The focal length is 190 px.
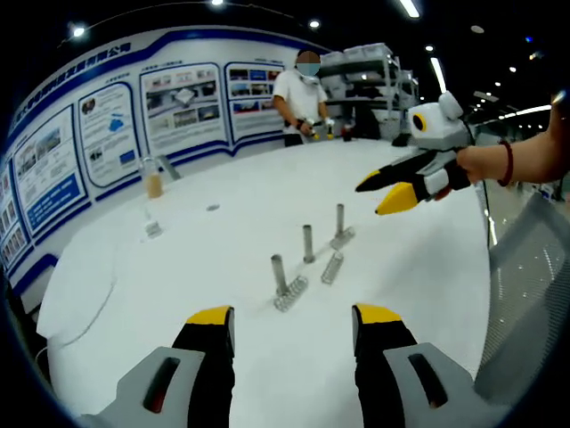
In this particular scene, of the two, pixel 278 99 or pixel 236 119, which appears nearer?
pixel 278 99

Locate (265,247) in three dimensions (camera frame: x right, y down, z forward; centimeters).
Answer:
(-4.0, 4.8, 30.8)

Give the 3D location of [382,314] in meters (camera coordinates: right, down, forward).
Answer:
(0.049, 0.050, 0.081)

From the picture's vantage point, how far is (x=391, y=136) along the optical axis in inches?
76.51

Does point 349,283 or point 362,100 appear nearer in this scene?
point 349,283

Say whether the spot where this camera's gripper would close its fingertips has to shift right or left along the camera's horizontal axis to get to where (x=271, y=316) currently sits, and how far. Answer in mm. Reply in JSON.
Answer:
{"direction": "left", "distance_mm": 25}

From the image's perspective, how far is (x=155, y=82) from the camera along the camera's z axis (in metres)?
1.199

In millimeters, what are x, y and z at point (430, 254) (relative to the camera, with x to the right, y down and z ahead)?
(226, 58, 237)

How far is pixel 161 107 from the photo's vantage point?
54.61 inches

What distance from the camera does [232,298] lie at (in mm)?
219

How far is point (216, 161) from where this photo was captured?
2.114 metres

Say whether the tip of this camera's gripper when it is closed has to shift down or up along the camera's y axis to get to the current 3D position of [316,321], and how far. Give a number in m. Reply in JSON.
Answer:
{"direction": "down", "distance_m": 0.053}

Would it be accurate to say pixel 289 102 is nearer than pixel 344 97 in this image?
Yes

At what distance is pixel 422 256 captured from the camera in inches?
9.39

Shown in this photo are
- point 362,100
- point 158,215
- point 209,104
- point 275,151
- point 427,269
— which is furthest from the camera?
point 362,100

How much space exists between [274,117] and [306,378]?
2.789 metres

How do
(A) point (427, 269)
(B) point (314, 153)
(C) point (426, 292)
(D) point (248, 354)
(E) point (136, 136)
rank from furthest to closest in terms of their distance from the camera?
(E) point (136, 136) > (B) point (314, 153) > (A) point (427, 269) > (C) point (426, 292) > (D) point (248, 354)

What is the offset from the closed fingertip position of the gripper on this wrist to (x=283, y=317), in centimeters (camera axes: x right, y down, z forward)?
(-1.0, 5.2, 7.5)

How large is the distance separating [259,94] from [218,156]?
101.5 centimetres

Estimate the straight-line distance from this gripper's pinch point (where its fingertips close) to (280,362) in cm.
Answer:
8.4

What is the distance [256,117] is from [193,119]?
2.772ft

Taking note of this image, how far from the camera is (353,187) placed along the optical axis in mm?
507

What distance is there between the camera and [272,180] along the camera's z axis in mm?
621

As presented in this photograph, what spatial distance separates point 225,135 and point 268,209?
2.030 m

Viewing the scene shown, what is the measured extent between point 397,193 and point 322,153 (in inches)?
34.37

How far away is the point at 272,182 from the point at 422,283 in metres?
0.516

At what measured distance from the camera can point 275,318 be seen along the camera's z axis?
0.622 ft
